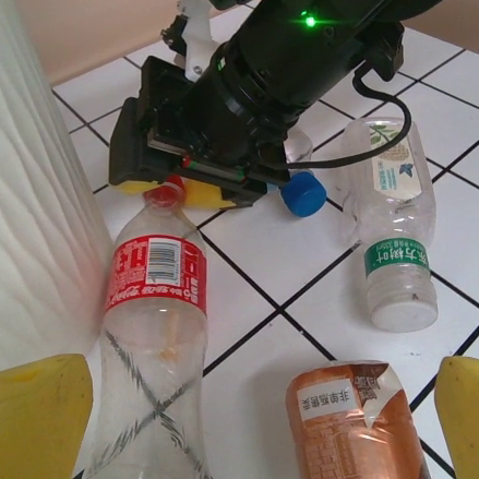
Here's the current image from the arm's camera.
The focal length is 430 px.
### Viewing the camera frame through a mirror by mistake, on which side of the gripper would the bottles at 155,327 seem to be, right or left? Answer in JSON.
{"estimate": "right"}

### Would shifting the gripper to the left, as the camera sees it, shrink its sideways misalignment with the bottles at 155,327? Answer in JSON.
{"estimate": "yes"}

